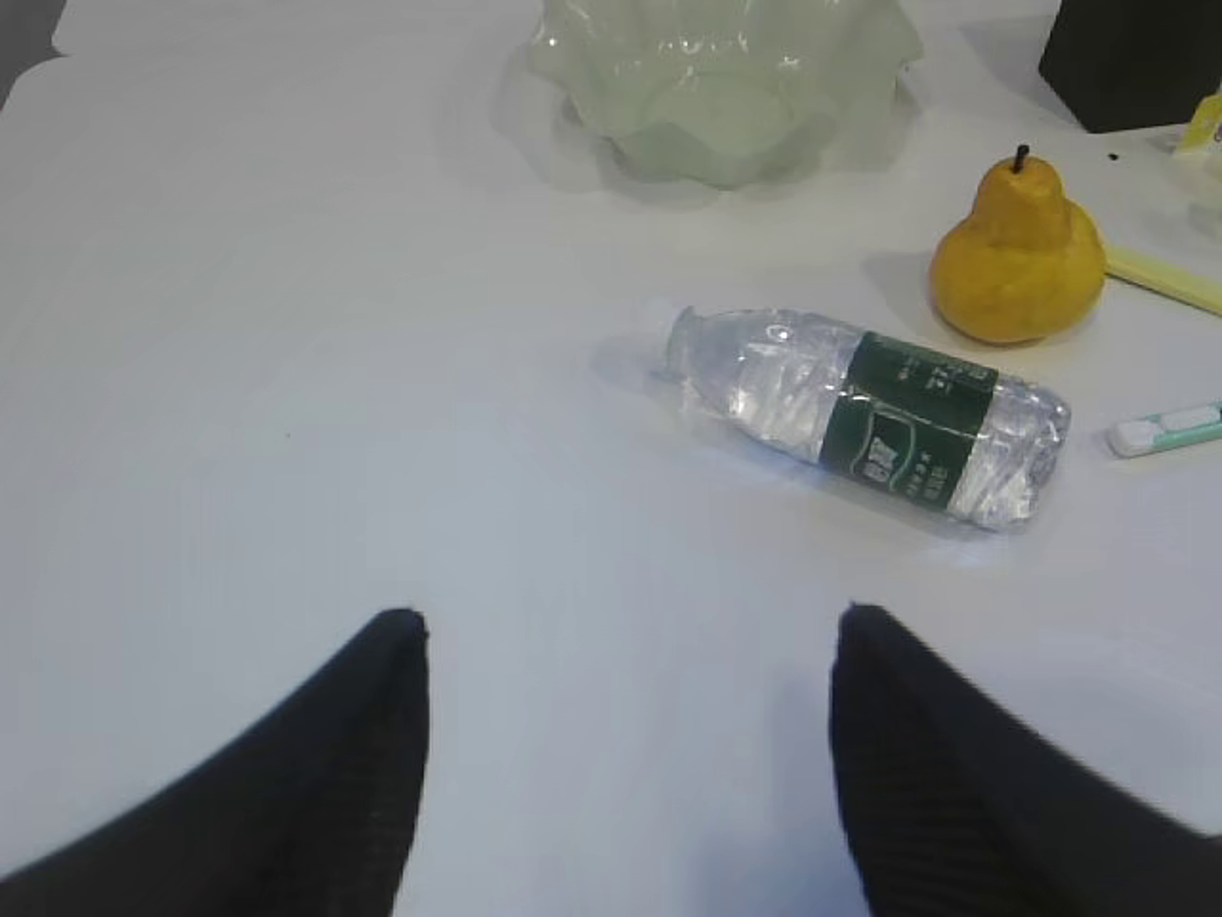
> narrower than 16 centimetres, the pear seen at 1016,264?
yes
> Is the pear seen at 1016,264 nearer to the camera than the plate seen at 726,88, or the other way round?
the pear
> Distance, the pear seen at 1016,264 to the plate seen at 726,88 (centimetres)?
about 25.1 centimetres
